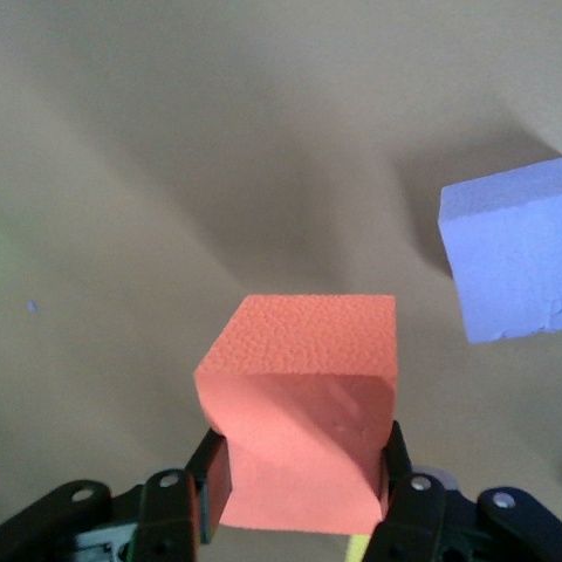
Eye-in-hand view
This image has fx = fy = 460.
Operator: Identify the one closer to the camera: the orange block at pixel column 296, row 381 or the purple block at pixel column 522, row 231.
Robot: orange block
